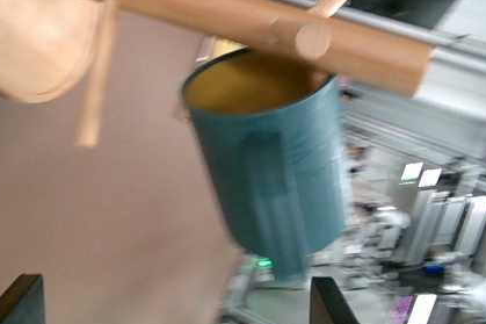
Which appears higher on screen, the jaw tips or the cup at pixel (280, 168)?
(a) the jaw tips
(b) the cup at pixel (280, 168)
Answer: b
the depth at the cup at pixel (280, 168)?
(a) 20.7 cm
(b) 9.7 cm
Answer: a
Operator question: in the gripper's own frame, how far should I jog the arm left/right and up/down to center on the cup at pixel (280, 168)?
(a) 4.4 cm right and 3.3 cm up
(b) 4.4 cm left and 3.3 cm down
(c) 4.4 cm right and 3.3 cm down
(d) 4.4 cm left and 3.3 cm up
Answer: a
